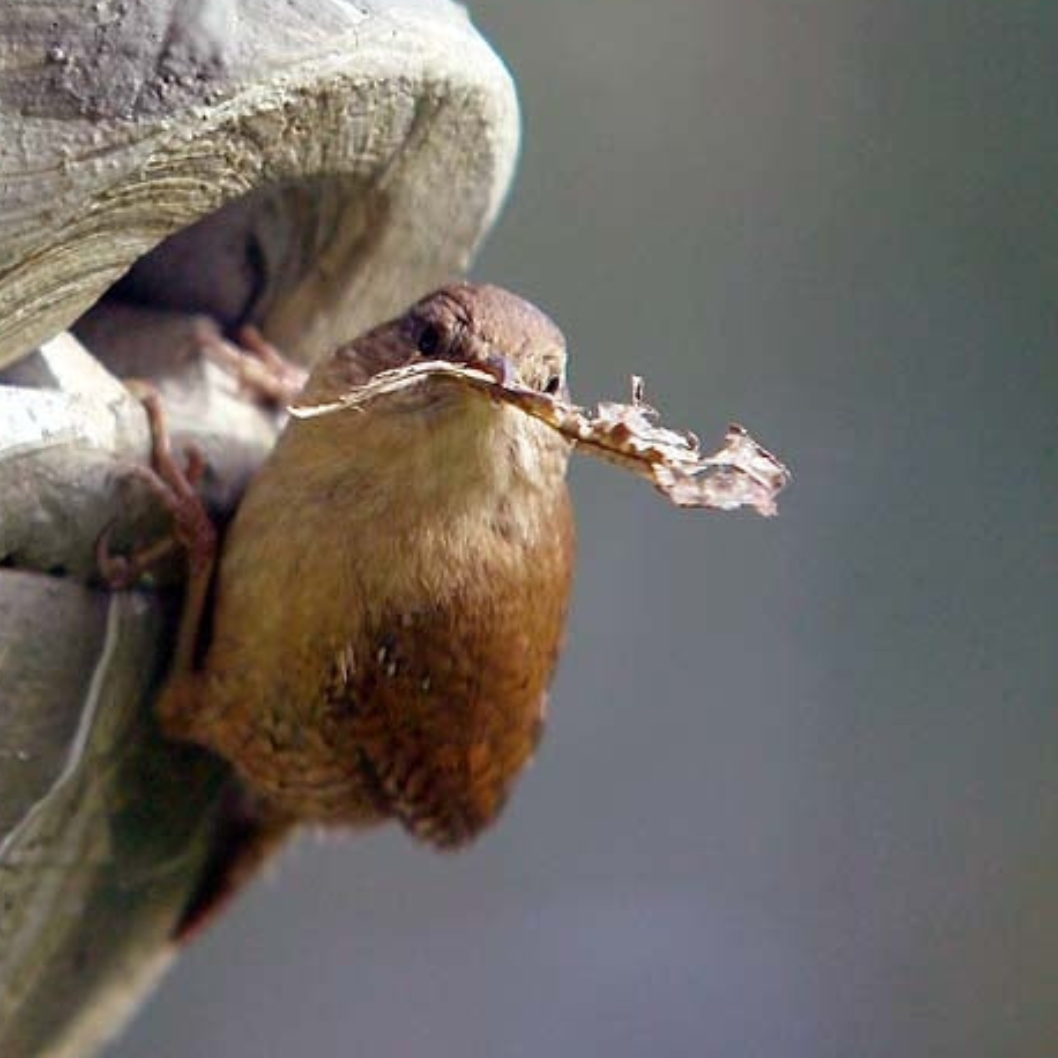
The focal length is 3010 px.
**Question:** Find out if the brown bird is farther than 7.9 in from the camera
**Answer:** yes

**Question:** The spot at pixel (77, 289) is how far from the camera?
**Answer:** 13.4 in

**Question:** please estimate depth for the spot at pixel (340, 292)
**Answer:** 15.6 in

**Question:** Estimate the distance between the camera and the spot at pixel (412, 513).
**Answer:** 14.2 in

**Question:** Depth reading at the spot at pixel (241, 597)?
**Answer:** 14.4 in

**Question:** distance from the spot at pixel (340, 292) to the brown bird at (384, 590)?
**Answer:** 2.0 in

